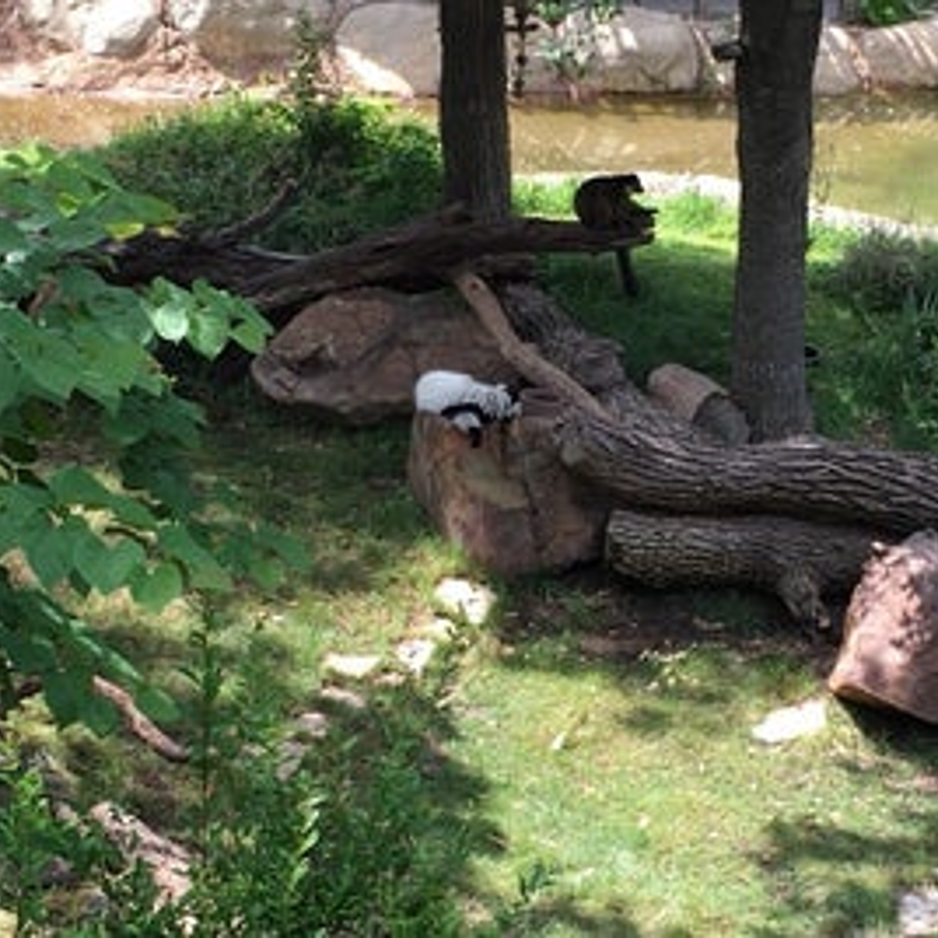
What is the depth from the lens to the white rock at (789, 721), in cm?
589.5
